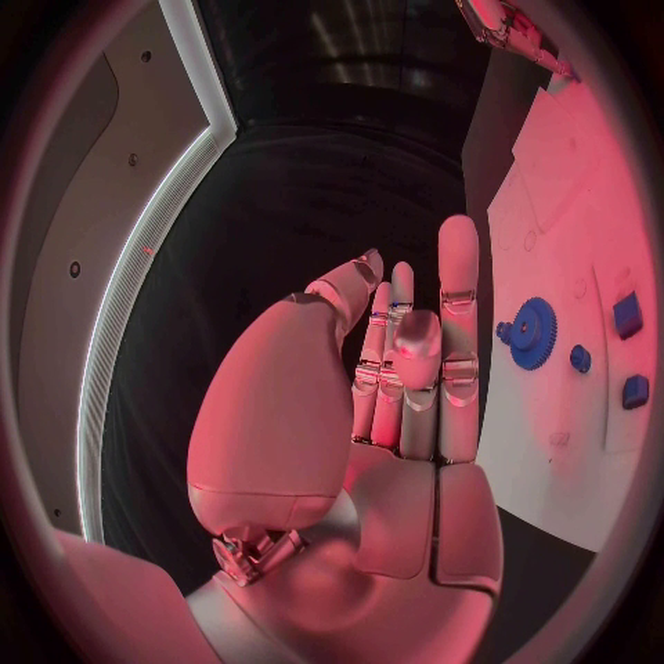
1. Which has the lower depth value, pixel column 190, row 222 or pixel column 190, row 309?
Options: pixel column 190, row 309 | pixel column 190, row 222
pixel column 190, row 309
2. Depth of pixel column 390, row 140 from the viewer?
Options: 77.7 centimeters | 51.1 centimeters
77.7 centimeters
3. What depth would a depth sensor at the camera report for pixel column 342, row 206?
Options: 38.5 centimeters | 67.8 centimeters | 21.8 centimeters
67.8 centimeters
4. I'm trying to tell which is farther from the camera, pixel column 215, row 155 or pixel column 494, row 345.
Options: pixel column 494, row 345 | pixel column 215, row 155
pixel column 215, row 155
5. What's the range from the camera to pixel column 339, row 210?
Options: 22.7 centimeters | 13.2 centimeters | 67.4 centimeters | 39.1 centimeters
67.4 centimeters
